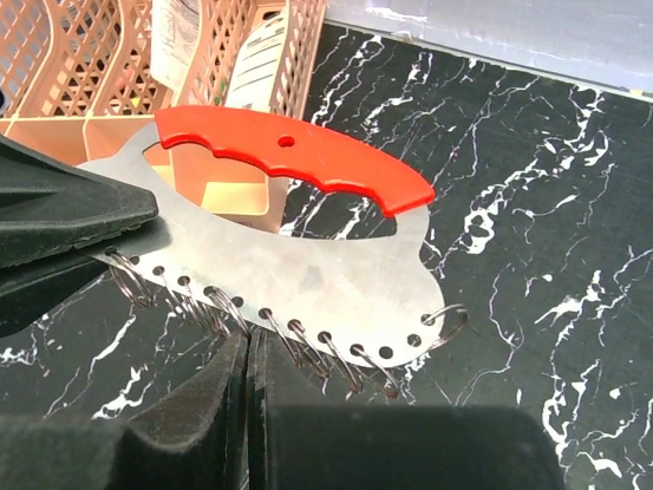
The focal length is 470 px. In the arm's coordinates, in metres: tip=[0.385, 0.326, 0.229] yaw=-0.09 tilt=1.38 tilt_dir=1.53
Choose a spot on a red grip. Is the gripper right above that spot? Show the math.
Red grip: pixel (283, 147)
Spot straight below the gripper: (328, 447)
Offset right in the picture ≈ 0.013 m (measured parallel to the ground, though from here the point appears left of the landing spot)
Offset up in the picture ≈ 0.079 m
Picture right, in the arm's axes = (cos(yaw), sin(yaw)) = (cos(-0.09), sin(-0.09)) = (0.996, -0.090)
Picture up, in the arm's axes = (-sin(yaw), cos(yaw)) = (0.090, 0.996)
Move = offset right · picture right + offset up · picture up = 0.013 · (0.996, -0.090) + 0.079 · (0.090, 0.996) = (0.020, 0.078) m
Target = tip + move = (0.385, 0.326) + (0.020, 0.078) = (0.405, 0.404) m
Length of the move = √(0.020² + 0.078²) = 0.081 m
Lined up (within 0.02 m)? 0.081 ≥ 0.02, so no
